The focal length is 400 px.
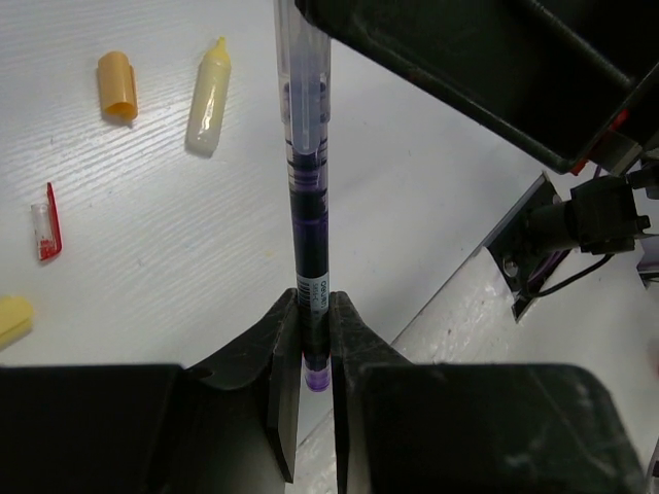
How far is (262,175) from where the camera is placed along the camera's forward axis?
34.9 cm

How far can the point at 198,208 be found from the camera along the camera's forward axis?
0.314 meters

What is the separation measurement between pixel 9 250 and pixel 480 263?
45.4 centimetres

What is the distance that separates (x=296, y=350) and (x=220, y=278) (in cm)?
21.2

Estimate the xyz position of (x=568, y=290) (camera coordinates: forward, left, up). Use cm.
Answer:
(60.1, -35.5, -5.7)

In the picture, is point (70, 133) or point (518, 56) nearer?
point (518, 56)

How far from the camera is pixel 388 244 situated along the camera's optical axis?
418mm

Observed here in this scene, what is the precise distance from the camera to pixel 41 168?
0.260 m

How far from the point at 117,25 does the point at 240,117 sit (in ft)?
0.359

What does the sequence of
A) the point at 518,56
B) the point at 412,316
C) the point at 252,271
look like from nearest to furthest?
1. the point at 518,56
2. the point at 252,271
3. the point at 412,316

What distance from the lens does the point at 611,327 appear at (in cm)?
65.7

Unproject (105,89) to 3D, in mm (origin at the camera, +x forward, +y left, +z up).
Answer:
(280, 159, 115)

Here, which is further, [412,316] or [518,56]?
[412,316]

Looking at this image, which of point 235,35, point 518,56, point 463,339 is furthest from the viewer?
point 463,339

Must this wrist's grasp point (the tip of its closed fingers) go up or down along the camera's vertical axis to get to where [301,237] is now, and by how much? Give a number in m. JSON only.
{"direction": "up", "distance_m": 0.020}

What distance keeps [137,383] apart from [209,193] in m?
0.303

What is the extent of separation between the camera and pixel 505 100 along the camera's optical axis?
0.092 m

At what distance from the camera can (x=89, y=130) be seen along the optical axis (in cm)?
27.9

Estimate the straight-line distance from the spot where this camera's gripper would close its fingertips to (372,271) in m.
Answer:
0.256

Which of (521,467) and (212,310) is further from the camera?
(212,310)

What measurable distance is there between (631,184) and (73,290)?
1.698ft

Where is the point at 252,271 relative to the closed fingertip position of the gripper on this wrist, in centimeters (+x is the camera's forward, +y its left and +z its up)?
(18.1, 5.9, 0.1)

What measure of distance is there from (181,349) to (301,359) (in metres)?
0.191

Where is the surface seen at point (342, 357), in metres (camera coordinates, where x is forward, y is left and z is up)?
(0.083, -0.002, -0.022)

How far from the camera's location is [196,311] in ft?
0.989

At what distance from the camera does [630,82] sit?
94 mm

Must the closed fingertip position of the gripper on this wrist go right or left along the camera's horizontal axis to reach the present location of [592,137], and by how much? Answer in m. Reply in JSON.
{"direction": "right", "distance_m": 0.072}
